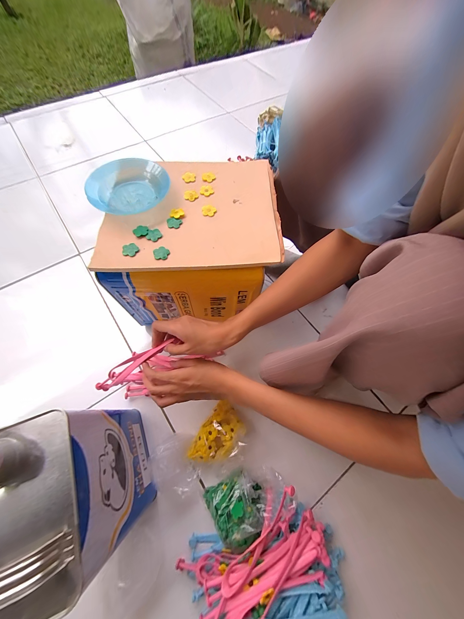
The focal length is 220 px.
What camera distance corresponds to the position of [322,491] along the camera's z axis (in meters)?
0.414

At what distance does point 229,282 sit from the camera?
35.4 cm

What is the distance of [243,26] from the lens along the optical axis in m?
1.453

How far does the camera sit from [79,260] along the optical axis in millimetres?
606

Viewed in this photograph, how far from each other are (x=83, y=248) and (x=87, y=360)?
85.1 centimetres

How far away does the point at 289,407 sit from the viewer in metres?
0.277

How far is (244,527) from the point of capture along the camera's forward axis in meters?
0.335

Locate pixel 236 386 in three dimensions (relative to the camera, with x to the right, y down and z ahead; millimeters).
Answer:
(7, 110, 312)

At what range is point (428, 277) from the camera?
140 mm

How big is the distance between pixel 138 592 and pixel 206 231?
55.7 centimetres

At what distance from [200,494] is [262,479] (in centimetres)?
11.8

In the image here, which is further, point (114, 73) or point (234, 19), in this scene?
point (114, 73)

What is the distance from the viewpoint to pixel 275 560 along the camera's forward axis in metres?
0.325

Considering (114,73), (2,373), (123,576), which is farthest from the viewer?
(114,73)

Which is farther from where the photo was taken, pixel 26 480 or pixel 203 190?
pixel 203 190

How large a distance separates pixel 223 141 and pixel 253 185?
29.59 inches

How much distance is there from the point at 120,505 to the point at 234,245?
384 millimetres

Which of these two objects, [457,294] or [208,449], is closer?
[457,294]

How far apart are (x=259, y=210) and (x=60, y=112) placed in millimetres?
1131

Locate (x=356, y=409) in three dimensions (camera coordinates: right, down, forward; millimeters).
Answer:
(150, 120, 262)

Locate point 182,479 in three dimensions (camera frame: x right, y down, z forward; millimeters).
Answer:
(-90, 307, 395)

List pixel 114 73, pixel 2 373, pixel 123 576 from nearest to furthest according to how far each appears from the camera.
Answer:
pixel 123 576 < pixel 2 373 < pixel 114 73

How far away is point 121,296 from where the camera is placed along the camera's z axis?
0.382 metres
